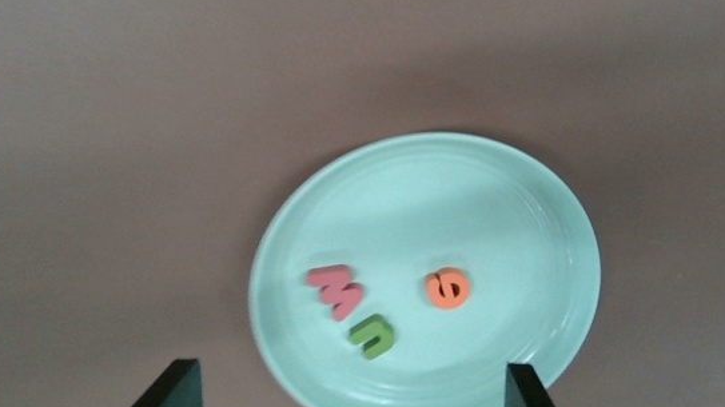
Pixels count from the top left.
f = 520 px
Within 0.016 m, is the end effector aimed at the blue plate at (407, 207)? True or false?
false

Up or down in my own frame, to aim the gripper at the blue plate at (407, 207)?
up

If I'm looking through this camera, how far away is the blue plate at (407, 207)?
0.289 m

